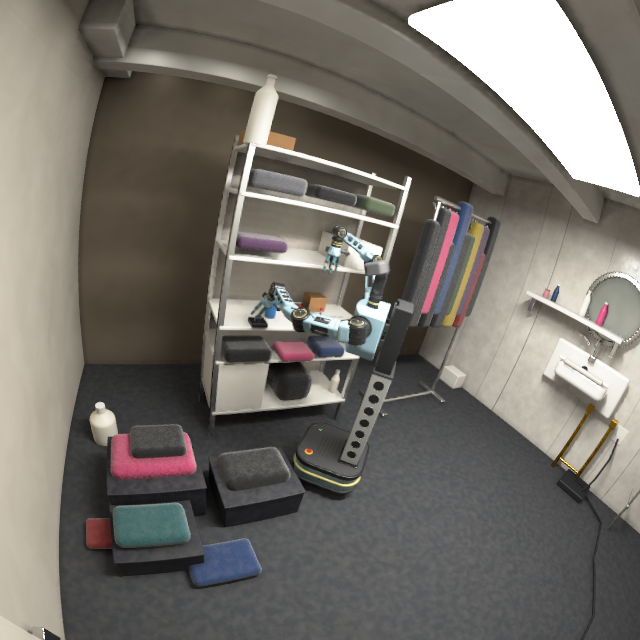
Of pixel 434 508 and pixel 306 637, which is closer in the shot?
pixel 306 637

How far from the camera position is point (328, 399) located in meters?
2.454

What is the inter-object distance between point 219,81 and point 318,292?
67.35 inches

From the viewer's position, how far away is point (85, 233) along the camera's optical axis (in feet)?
6.327

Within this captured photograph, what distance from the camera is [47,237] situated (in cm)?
123.0

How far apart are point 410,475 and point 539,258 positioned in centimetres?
250.8

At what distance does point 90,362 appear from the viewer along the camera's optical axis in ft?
7.657

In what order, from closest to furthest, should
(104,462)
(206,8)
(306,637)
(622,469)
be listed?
(306,637), (206,8), (104,462), (622,469)

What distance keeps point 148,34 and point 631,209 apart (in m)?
3.990

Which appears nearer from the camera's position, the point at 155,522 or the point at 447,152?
the point at 155,522

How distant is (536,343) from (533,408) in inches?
27.16

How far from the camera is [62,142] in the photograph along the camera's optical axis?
113.8 cm

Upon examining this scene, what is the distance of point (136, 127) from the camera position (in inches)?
70.20

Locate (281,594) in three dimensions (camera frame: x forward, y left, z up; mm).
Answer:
(1151, 185, -1321)

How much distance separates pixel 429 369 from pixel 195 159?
3496mm

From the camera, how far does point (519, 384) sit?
297.9 centimetres

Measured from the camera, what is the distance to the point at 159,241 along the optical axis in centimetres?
225.0

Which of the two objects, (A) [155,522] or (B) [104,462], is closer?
(A) [155,522]

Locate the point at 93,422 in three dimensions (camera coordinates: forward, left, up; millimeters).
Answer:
(1587, 1404, -635)

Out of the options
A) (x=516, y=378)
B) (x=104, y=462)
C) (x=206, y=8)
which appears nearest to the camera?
(x=206, y=8)

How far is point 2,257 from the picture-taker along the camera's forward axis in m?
0.751

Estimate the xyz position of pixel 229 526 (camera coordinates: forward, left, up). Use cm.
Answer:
(145.1, 48.9, -111.7)

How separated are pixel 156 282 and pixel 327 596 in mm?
2460
